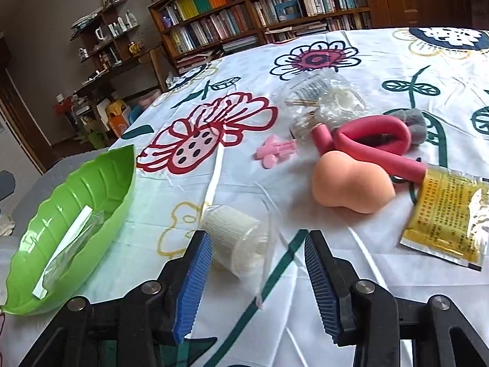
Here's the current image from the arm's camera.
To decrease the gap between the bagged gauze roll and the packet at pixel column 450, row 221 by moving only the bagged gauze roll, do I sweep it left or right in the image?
right
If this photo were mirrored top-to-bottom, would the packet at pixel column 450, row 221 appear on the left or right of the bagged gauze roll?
right
